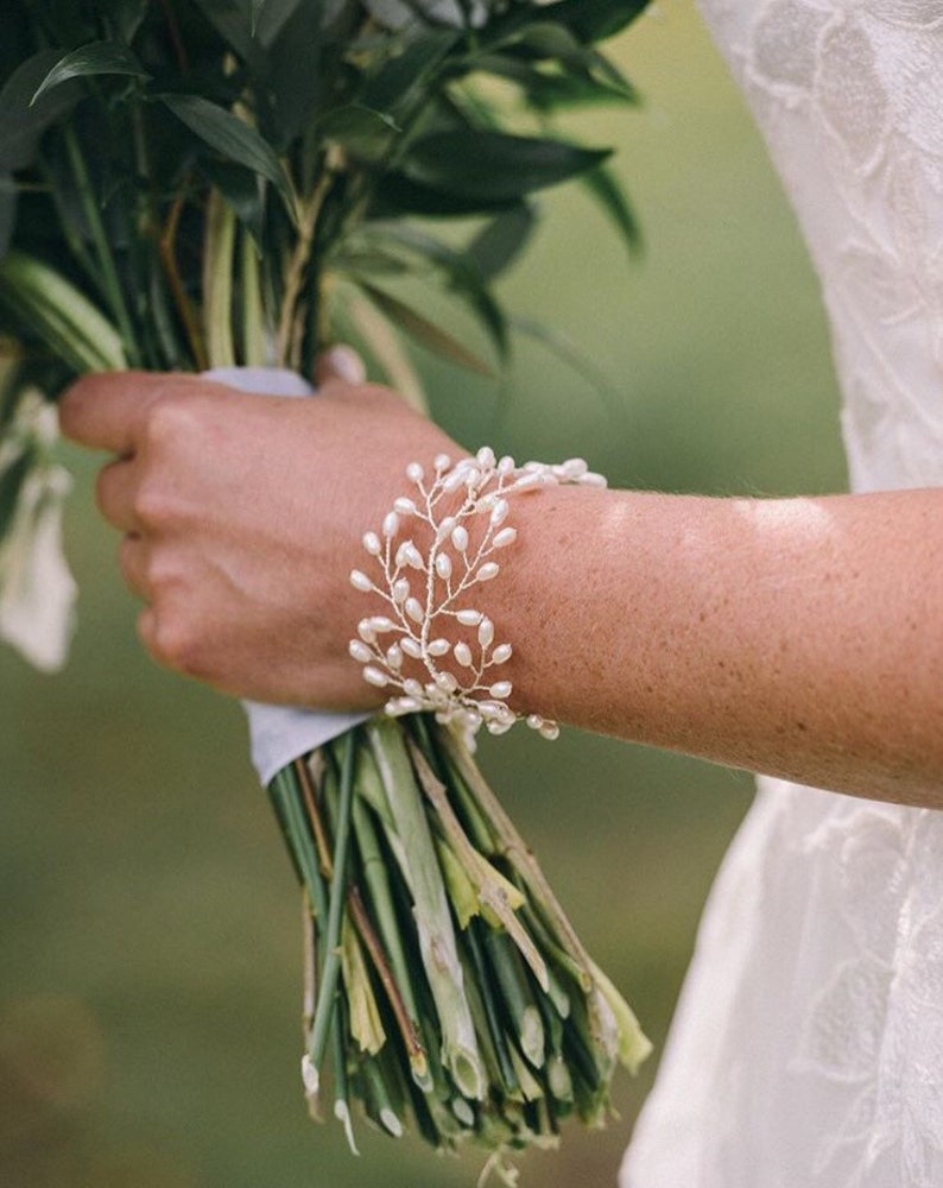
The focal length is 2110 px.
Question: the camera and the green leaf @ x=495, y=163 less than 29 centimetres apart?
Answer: No

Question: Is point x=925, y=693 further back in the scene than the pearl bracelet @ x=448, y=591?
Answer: No

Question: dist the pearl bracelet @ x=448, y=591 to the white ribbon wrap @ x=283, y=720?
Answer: 7.4 centimetres

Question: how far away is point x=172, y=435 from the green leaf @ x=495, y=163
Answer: 13.8 centimetres

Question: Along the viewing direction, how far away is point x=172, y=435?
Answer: 53.5 centimetres

